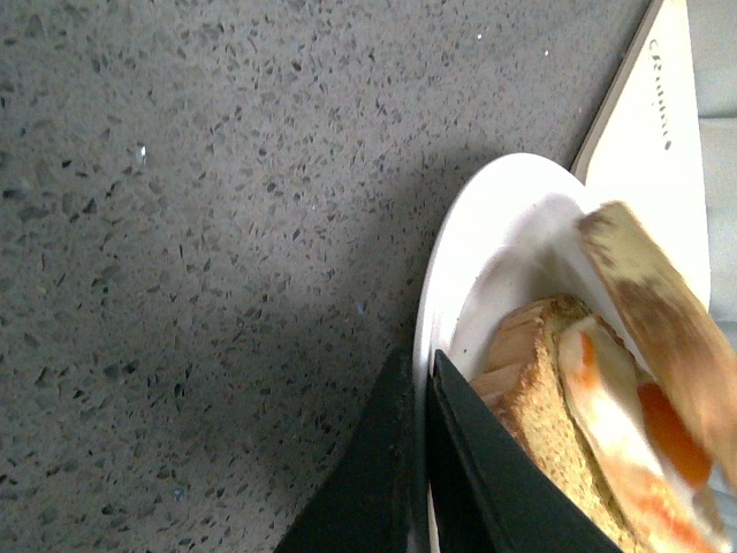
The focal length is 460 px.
[request] Is the spot at pixel <236, 115> nearer to the camera than the spot at pixel <75, 89>, or the other way round?
[A] the spot at pixel <236, 115>
[B] the spot at pixel <75, 89>
[reply] B
[request] Is the spot at pixel <595, 227> nearer to the camera than the spot at pixel <709, 317>, or the other way round?
[A] the spot at pixel <595, 227>
[B] the spot at pixel <709, 317>
[reply] B
[request] Is the spot at pixel <319, 144> nearer to the camera than the spot at pixel <390, 250>, or the other way round?
[A] the spot at pixel <390, 250>
[B] the spot at pixel <319, 144>
[reply] B
[request] How far is the spot at pixel <709, 317> from the spot at pixel <390, 250>?
[A] 304 millimetres
[B] 56 millimetres
[C] 173 millimetres
[D] 99 millimetres
[reply] D
[request] please estimate depth for the spot at pixel <67, 167>
[A] 48 millimetres
[B] 123 millimetres
[C] 77 millimetres
[reply] C
[request] Find the distance between the spot at pixel <319, 144> and the spot at pixel <75, 89>.
[A] 119 millimetres
[B] 54 millimetres
[C] 567 millimetres
[D] 260 millimetres
[reply] B
[request] how far is it the spot at pixel <236, 115> to the spot at pixel <595, 227>
[A] 124 millimetres
[B] 34 millimetres
[C] 80 millimetres
[D] 52 millimetres
[reply] A
